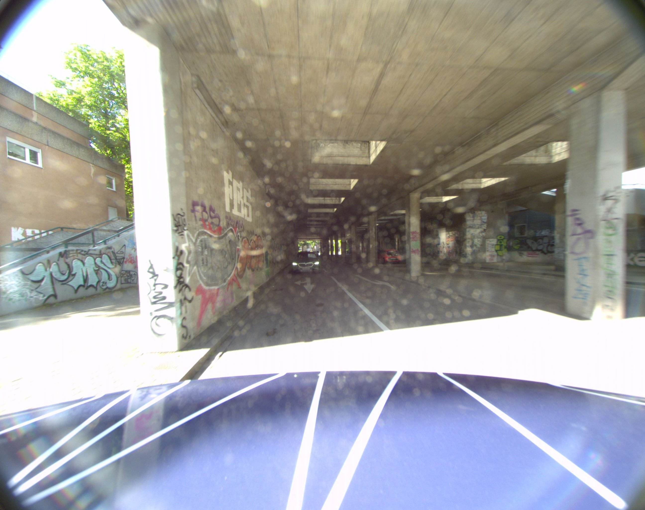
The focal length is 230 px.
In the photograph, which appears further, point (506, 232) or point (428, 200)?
point (506, 232)

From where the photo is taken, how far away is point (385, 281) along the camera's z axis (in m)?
11.5

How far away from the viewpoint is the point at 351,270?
696 inches

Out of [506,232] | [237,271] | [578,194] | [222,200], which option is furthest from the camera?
[506,232]

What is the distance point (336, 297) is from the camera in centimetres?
828

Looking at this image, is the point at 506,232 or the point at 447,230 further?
the point at 447,230

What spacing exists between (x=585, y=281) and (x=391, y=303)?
13.3ft

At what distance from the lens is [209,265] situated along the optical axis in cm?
486

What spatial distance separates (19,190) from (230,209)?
58.1 ft

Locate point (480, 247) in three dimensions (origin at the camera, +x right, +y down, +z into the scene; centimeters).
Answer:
(1298, -82, 1872)

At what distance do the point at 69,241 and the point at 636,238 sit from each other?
85.4 feet

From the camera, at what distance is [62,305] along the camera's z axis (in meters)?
6.85

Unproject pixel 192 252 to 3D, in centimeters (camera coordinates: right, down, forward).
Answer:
(-238, -10, 412)

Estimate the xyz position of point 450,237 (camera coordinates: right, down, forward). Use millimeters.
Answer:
(11807, -1813, 21062)

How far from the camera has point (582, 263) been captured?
414 centimetres

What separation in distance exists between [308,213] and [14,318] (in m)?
16.5

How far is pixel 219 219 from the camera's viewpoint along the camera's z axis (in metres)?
5.55

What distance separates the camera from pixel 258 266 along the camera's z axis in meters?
9.82

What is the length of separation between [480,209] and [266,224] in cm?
1627

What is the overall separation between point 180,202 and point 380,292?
7128 millimetres

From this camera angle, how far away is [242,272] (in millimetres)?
7245

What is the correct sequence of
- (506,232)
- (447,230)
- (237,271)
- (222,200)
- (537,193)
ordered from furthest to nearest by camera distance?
(447,230)
(506,232)
(537,193)
(237,271)
(222,200)

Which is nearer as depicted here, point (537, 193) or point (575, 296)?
point (575, 296)
